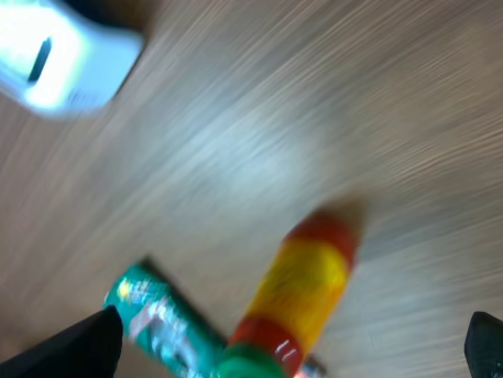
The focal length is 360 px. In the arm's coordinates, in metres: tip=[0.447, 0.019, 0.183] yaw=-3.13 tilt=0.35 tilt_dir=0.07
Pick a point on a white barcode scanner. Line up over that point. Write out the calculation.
White barcode scanner: at (41, 45)
Spot straight below the gripper: (386, 137)
Gap right in the image ≈ -0.240 m
Gap up in the image ≈ 0.060 m
Image right, in the arm's axes = (cos(yaw), sin(yaw)) = (cos(-3.13), sin(-3.13)) = (-1.000, -0.012)
Image up, in the arm's axes = (-sin(yaw), cos(yaw)) = (0.012, -1.000)
Move = gap right × image right + gap up × image up = -0.240 × (-1.000, -0.012) + 0.060 × (0.012, -1.000) = (0.241, -0.057) m
Target = tip + move = (0.447, 0.019) + (0.241, -0.057) = (0.688, -0.038) m
Distance to move = √(0.241² + (-0.057)²) = 0.248 m
Lined up to begin with (within 0.02 m)? 0.248 ≥ 0.02, so no
